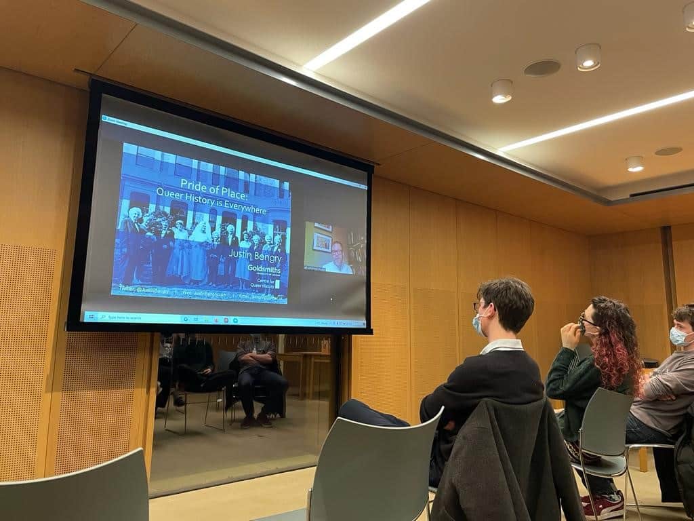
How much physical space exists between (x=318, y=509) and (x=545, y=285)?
18.1 ft

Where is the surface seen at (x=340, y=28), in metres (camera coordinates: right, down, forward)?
(-0.04, -1.27, 2.76)

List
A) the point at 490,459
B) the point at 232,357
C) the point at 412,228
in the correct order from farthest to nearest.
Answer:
the point at 412,228, the point at 232,357, the point at 490,459

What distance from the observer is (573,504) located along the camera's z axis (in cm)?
163

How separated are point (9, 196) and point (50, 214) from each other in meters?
0.22

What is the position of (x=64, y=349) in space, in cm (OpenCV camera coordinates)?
(-164, 52, 292)

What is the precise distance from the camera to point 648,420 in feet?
9.82

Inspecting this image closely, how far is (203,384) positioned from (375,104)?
230cm

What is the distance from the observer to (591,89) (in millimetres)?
3350

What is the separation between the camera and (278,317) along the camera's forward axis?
355 centimetres

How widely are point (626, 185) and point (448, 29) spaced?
3737 millimetres

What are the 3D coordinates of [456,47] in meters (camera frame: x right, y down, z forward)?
(0.63, -1.23, 2.91)

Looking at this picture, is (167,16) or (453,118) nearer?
(167,16)

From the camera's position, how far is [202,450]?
3.53 meters

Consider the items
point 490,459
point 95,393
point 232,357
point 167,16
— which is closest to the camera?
point 490,459

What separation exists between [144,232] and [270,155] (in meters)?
1.06

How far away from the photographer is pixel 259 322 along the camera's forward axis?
136 inches

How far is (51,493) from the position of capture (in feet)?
3.61

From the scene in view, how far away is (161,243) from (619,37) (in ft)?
9.50

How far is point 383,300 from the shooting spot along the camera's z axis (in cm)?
456

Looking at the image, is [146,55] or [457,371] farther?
[146,55]

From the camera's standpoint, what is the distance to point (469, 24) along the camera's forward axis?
2.69 m
